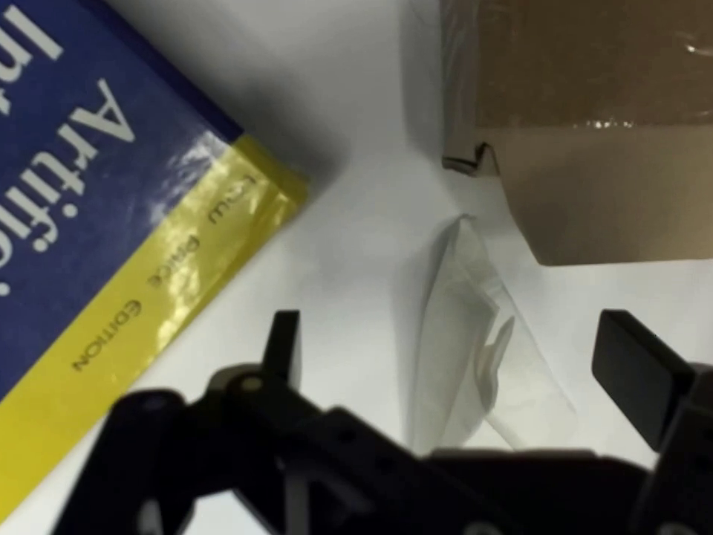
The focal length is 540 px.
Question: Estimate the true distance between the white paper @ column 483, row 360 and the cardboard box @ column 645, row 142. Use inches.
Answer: roughly 3.0 in

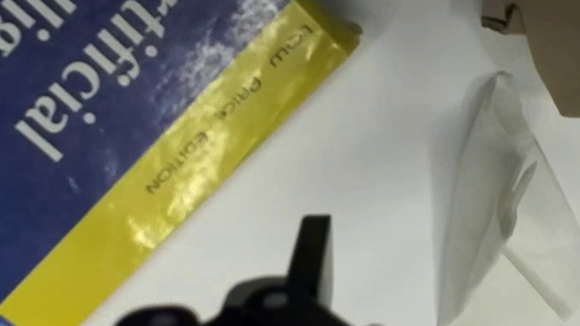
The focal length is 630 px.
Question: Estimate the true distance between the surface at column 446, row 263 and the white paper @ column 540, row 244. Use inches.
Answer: roughly 1.6 in

